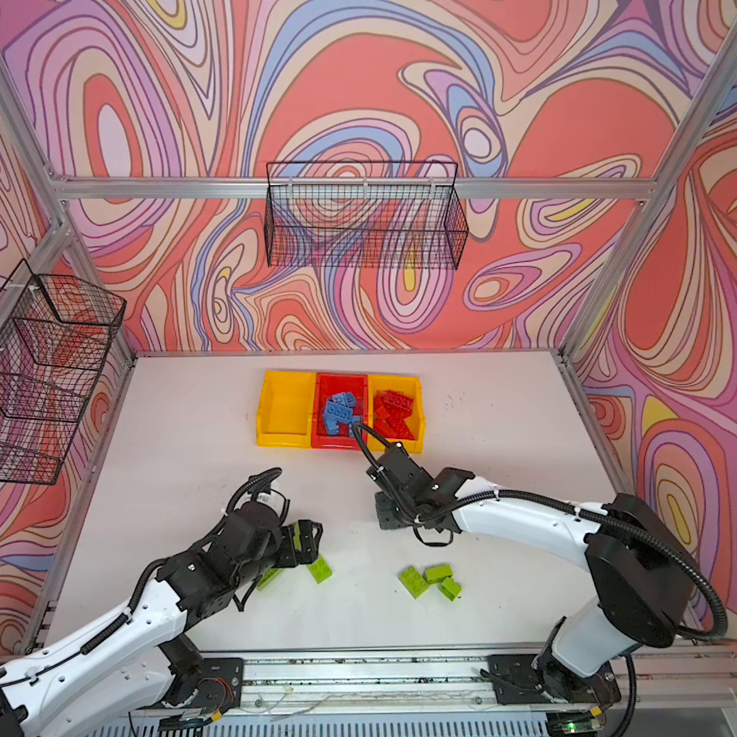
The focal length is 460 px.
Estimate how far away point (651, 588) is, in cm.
44.7
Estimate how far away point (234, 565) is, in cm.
59.9
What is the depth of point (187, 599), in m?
0.548
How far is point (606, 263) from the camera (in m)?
1.086
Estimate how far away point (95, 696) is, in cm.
53.4
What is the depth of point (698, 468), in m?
0.838
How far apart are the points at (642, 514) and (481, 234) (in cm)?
75.4
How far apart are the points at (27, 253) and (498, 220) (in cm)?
96.4
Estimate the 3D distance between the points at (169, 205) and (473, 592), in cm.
98.3
